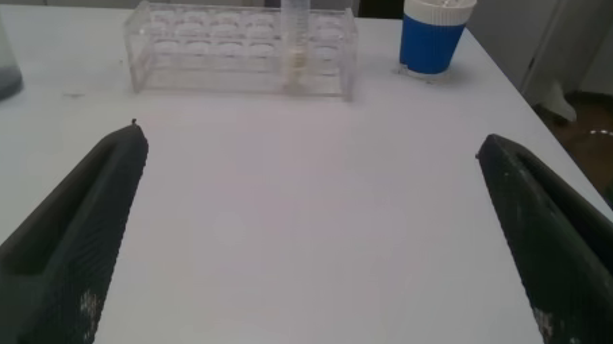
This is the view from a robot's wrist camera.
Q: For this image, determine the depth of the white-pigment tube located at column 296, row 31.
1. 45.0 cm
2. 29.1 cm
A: 1
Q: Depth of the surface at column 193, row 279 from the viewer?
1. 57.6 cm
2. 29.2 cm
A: 2
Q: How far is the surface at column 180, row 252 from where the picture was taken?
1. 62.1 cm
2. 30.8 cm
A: 2
